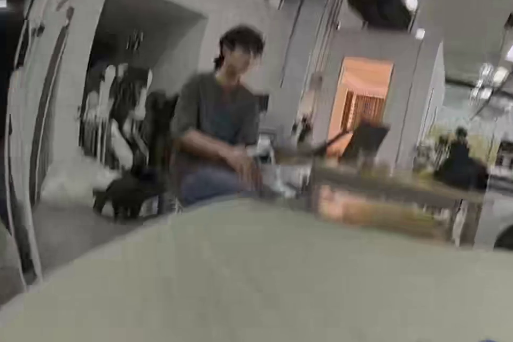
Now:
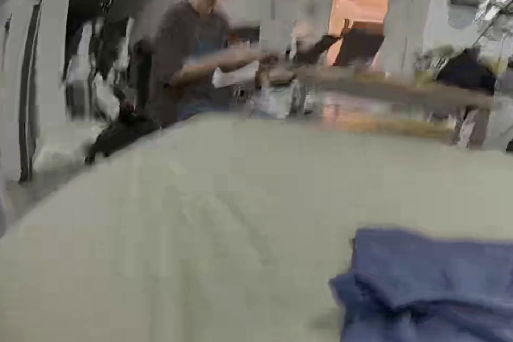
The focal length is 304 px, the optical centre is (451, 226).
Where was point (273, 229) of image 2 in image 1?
[307, 321]
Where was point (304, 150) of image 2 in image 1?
[320, 245]
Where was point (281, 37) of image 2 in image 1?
[289, 108]
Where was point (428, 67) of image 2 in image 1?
[427, 161]
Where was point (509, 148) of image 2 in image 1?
[498, 243]
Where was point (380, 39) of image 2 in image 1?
[384, 131]
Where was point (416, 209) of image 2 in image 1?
[416, 307]
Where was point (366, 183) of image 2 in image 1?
[375, 281]
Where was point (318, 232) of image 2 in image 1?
[342, 325]
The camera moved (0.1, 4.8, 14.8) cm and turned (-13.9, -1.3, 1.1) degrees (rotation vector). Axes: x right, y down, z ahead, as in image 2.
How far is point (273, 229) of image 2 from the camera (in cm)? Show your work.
Same point in image 1: (307, 321)
Lens distortion: too large to triangulate
Estimated depth ≈ 38.0 cm
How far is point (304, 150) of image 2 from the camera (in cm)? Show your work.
Same point in image 1: (320, 245)
Lens distortion: too large to triangulate
Estimated depth ≈ 67.9 cm
